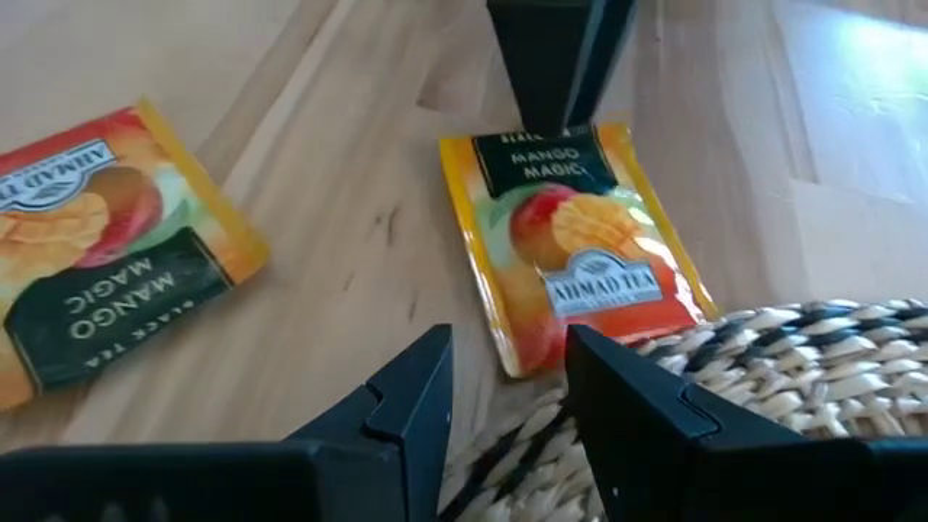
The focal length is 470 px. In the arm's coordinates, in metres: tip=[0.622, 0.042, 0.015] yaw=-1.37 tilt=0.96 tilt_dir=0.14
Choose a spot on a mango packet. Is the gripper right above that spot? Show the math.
Mango packet: at (126, 241)
Going straight down, the gripper lands at: (512, 357)
Gap right in the image ≈ -0.098 m
Gap up in the image ≈ 0.024 m
Image right, in the arm's axes = (cos(yaw), sin(yaw)) = (cos(-1.37), sin(-1.37)) = (0.199, -0.980)
Image up, in the arm's axes = (-sin(yaw), cos(yaw)) = (0.980, 0.199)
Move = gap right × image right + gap up × image up = -0.098 × (0.199, -0.980) + 0.024 × (0.980, 0.199) = (0.004, 0.101) m
Target = tip + move = (0.622, 0.042) + (0.004, 0.101) = (0.626, 0.143) m
Length of the move = √(0.004² + 0.101²) = 0.101 m
Lined up (within 0.02 m)? 0.101 ≥ 0.02, so no
